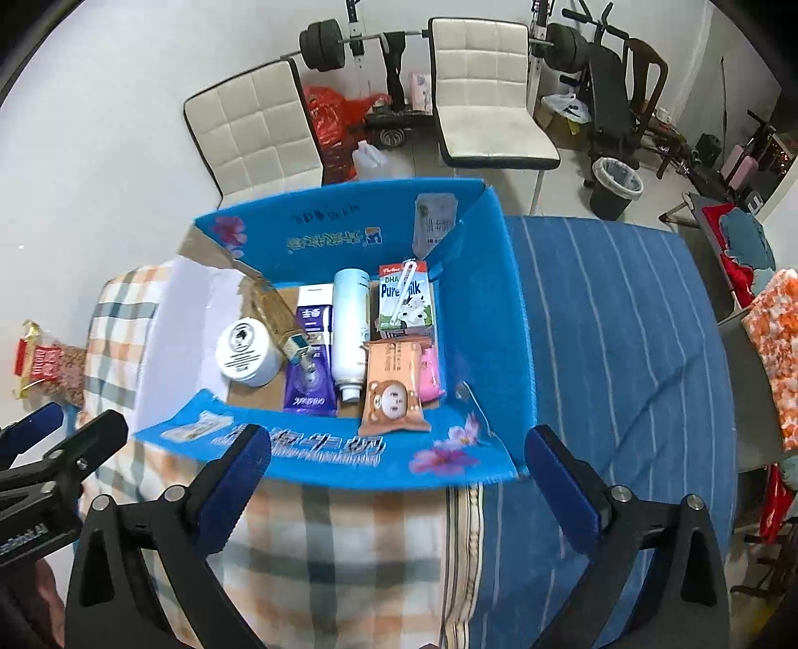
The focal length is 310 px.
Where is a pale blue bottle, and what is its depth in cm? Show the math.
Position in the image: (350, 330)
Edges: (349, 404), (352, 268)
Size in pixels = sqrt((352 - 349)^2 + (404 - 268)^2) = 136 px
Real size ≈ 15.3 cm
Distance from the camera = focal length * real size / size in pixels = 310 * 15.3 / 136 = 34.9 cm
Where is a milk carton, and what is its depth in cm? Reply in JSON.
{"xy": [405, 302], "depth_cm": 31.1}
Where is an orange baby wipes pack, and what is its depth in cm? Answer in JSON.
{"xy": [394, 387], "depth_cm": 28.1}
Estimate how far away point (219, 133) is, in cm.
77.4
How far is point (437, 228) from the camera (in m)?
0.322
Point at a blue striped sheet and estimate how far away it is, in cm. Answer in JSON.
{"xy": [624, 350], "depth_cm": 31.5}
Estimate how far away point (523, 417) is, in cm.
20.1
